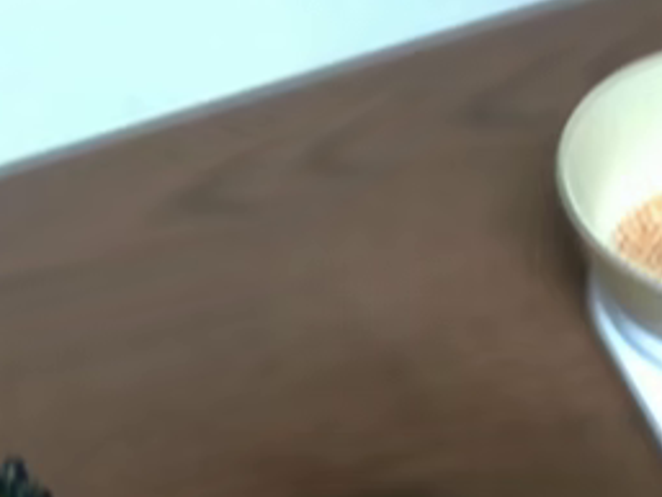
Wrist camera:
Tell me the distance from the viewpoint to pixel 243,209. (Unit: centimeters) Roughly is fine. Number only. Answer: 52
How far away from the viewer does pixel 312,423 sit, in centimeters? Roughly is fine. Number only. Answer: 41
What's the z-distance of pixel 325,294 from the camera, in centimeters? Roughly is fine. Number only. Answer: 46
